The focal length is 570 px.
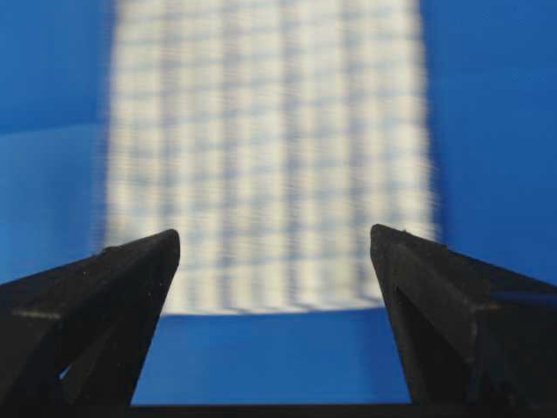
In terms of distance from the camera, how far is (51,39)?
27.6cm

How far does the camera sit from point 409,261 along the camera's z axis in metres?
0.121

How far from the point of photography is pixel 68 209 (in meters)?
0.253

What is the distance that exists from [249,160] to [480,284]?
0.160 metres

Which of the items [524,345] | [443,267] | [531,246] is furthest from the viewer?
[531,246]

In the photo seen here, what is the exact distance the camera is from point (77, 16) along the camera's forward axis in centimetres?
27.6

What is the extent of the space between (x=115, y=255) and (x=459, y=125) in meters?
0.165

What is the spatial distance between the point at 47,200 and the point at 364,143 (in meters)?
0.142

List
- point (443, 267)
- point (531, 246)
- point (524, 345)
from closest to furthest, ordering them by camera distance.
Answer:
point (524, 345) < point (443, 267) < point (531, 246)

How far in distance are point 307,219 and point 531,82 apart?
0.353 feet

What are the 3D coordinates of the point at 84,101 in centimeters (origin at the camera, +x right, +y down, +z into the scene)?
(-9.0, -5.0, 26.5)

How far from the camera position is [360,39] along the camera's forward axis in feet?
0.813

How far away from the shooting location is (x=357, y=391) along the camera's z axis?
21.9 centimetres

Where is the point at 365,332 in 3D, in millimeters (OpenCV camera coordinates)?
(34, 48, 223)

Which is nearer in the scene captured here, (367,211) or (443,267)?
(443,267)

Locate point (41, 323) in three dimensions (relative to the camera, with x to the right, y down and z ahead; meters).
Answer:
(-0.033, 0.016, 0.080)

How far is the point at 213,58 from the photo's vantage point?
0.257 m

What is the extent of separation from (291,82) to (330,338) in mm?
110

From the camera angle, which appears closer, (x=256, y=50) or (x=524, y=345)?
(x=524, y=345)

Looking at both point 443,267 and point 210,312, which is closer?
point 443,267

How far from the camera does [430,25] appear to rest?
9.71 inches

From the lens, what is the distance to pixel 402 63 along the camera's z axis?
0.798ft

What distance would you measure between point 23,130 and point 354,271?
16.6 cm
